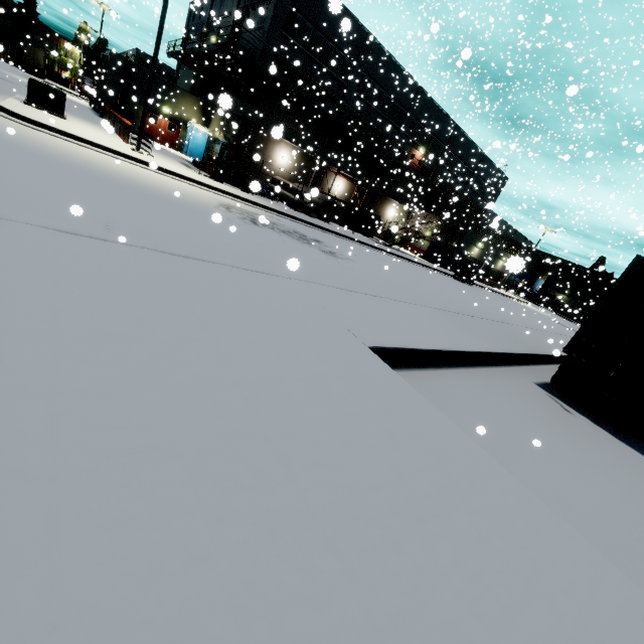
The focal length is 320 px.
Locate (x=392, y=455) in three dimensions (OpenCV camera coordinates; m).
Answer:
(0.63, 1.19, 2.87)

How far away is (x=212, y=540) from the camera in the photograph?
5.41ft

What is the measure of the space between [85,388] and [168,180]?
1383 centimetres

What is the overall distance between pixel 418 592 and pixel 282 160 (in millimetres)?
31463

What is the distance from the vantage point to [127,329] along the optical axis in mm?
2939

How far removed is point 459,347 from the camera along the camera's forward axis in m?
7.34

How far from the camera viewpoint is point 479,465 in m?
3.31

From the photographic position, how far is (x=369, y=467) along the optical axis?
2.61 metres

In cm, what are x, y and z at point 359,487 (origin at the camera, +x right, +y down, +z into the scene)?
(28, 122, 238)

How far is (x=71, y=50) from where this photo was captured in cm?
6372

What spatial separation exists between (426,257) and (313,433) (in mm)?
34024

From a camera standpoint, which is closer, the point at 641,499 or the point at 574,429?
the point at 641,499

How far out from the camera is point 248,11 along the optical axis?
87.3ft

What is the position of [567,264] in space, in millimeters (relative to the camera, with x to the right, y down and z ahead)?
(54407, -12848, 71500)

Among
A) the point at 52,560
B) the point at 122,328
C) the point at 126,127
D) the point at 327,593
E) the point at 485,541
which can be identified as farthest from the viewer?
the point at 126,127

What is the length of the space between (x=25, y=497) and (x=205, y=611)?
3.21 feet

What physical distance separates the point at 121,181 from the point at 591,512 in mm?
12889

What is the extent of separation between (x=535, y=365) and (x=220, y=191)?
1583cm

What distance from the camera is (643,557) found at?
12.7ft

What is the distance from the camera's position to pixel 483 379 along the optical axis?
7559mm

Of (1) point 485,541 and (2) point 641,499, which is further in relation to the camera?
(2) point 641,499

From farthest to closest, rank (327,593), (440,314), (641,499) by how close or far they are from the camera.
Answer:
(440,314), (641,499), (327,593)

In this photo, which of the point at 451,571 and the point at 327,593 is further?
the point at 451,571
